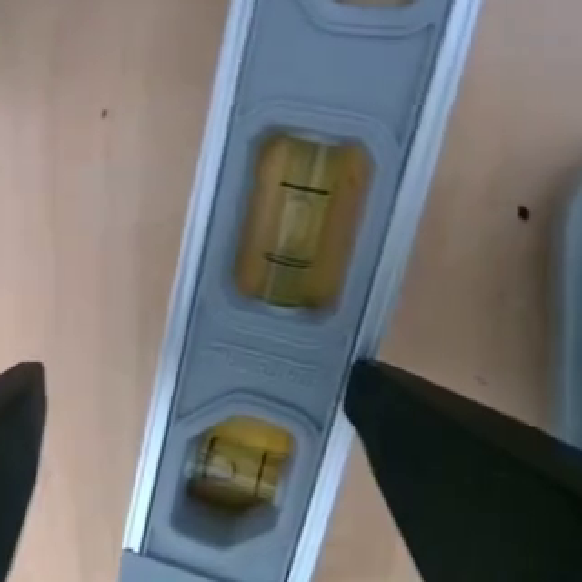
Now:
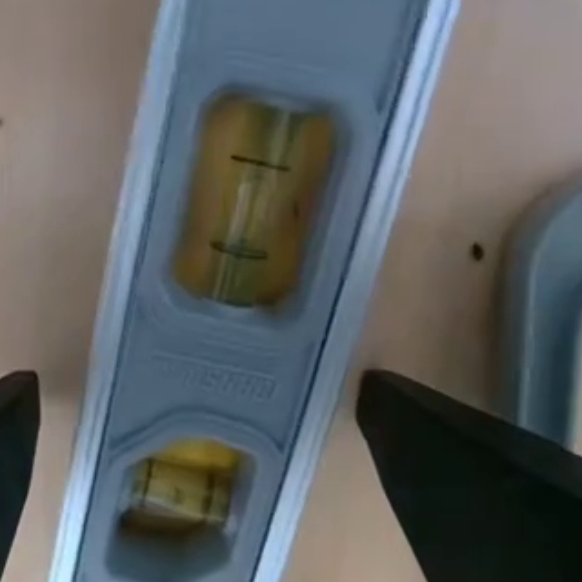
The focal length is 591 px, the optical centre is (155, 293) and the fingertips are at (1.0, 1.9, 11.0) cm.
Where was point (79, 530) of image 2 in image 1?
[149, 491]
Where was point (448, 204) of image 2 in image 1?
[492, 172]
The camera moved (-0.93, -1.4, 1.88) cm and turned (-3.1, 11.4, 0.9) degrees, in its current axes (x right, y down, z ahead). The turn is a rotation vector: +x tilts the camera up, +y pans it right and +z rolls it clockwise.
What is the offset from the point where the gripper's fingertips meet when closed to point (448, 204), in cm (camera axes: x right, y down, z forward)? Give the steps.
In image 1: (492, 172)
Lens distortion: small
Corrected for the turn = (492, 172) rotated by (3.1, -11.4, -0.9) degrees = (351, 146)
Parallax in x = 351 - 448 = -97 px
Pixels from centre = 351 - 155 = 196 px
Depth = (focal length · move right - pixels from centre · move ahead) / parallax = (591 · (-0.93) - 196 · 1.88) / (-97) = (-549.63 - 368.48) / (-97) = -918.11 / (-97) = 9.5 cm
Right of the camera = (x - centre x) · depth / focal length = (448 - 155) · 9.5 / 591 = 4.7 cm
Down from the camera = (y - centre y) · depth / focal length = (204 - 293) · 9.5 / 591 = -1.4 cm
From the fingertips = (right, down, depth) - fingertips = (4.7, -1.4, 9.5) - (1.0, 1.9, 11.0) = (3.7, -3.3, -1.5) cm
Between the fingers? no
